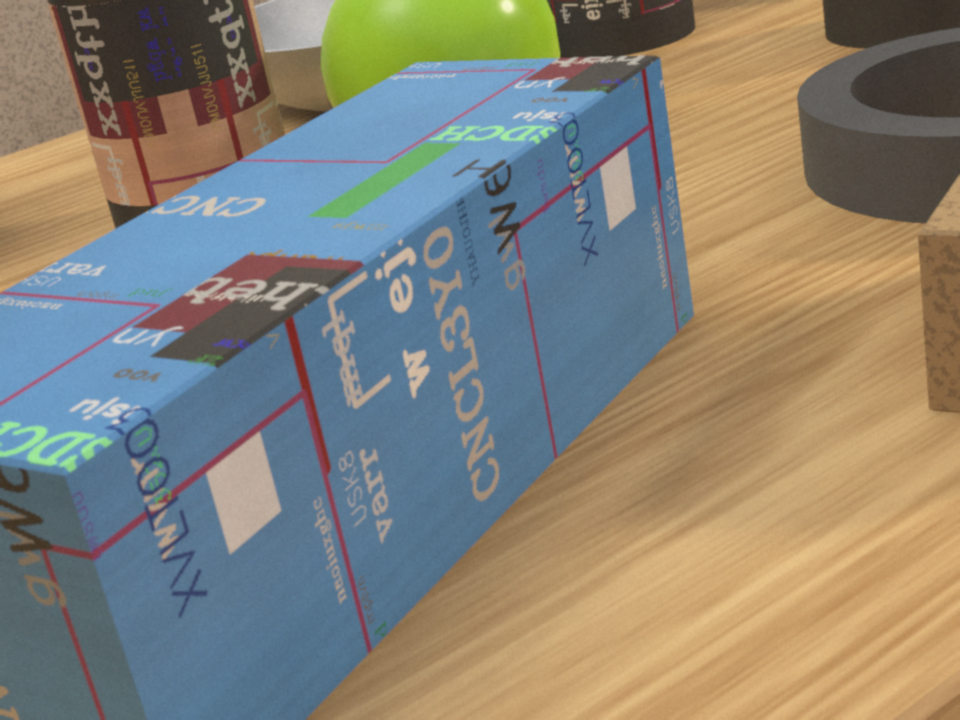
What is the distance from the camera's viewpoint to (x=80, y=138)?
64.9cm

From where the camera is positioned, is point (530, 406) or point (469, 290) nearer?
point (469, 290)

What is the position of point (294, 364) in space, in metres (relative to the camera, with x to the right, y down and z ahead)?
(-0.030, 0.001, 0.243)

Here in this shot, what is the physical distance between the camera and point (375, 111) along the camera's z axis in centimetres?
34.3

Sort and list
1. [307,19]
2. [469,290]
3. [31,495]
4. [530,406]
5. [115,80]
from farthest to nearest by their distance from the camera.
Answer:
[307,19] → [115,80] → [530,406] → [469,290] → [31,495]

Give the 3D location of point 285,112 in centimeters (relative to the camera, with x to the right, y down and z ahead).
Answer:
(-8.0, -10.2, 62.6)

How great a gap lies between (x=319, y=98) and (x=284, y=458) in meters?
0.368

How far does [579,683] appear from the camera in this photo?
250 mm

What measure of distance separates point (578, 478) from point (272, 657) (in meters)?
0.088

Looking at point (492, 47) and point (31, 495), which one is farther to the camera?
point (492, 47)

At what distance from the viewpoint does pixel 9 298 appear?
0.892 feet

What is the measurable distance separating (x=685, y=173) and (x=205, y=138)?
5.93 inches

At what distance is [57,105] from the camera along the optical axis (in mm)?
3725

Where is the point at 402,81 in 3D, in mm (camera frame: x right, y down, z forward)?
(-19, -67, 364)

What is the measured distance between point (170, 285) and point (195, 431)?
46 mm

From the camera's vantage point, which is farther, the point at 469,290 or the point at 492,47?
the point at 492,47

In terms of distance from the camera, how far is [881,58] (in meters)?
0.458

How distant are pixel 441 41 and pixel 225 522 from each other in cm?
26.6

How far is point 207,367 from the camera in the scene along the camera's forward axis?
0.227 metres

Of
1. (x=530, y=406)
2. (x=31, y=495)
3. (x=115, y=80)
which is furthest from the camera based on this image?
(x=115, y=80)

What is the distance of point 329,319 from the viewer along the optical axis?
0.250 m

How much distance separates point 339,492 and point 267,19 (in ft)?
1.462

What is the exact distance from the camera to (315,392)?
0.815 feet
